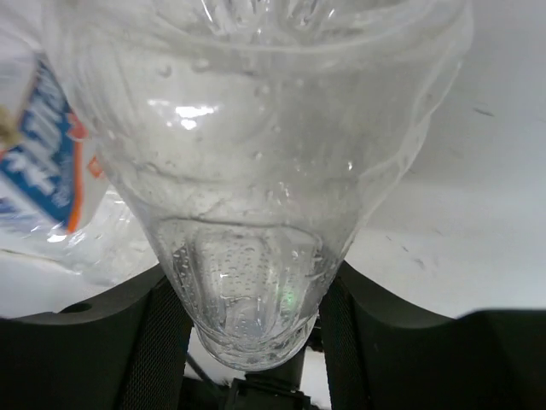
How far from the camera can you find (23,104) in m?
0.145

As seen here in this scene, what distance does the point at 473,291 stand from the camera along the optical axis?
258 mm

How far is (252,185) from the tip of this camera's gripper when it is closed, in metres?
0.032

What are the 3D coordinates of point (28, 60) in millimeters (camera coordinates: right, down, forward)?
(-110, -68, 149)

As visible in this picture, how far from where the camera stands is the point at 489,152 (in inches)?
6.10

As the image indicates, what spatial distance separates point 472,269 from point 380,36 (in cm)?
18.9

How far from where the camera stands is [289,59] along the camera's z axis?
0.122 m

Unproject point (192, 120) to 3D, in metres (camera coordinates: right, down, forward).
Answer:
(-0.035, -0.039, 0.144)

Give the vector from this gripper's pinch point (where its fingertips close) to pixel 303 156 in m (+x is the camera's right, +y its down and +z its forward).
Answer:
(0.020, -0.041, 0.002)

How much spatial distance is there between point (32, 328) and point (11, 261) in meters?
0.482

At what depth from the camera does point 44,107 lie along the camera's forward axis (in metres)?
0.154

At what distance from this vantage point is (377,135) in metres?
0.144

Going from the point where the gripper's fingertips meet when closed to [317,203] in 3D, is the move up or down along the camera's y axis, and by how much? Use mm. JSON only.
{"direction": "up", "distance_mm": 20}

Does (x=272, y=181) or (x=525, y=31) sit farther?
(x=272, y=181)

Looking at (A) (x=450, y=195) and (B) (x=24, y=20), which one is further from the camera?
(A) (x=450, y=195)

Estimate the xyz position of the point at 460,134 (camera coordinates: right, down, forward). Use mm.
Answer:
(85, -34, 151)

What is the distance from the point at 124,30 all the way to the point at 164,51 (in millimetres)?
17

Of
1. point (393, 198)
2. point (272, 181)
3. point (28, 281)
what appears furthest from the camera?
point (28, 281)

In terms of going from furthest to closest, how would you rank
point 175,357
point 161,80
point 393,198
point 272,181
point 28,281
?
point 28,281, point 393,198, point 272,181, point 161,80, point 175,357

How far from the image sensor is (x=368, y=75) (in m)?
0.123

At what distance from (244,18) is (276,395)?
321 mm

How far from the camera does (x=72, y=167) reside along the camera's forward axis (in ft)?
0.551

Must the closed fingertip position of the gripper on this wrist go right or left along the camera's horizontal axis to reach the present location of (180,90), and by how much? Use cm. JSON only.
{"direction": "left", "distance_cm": 3.2}

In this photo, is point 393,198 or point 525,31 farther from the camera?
point 393,198

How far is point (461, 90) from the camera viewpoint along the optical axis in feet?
0.442

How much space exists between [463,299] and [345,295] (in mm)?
235

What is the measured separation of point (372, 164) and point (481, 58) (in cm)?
5.8
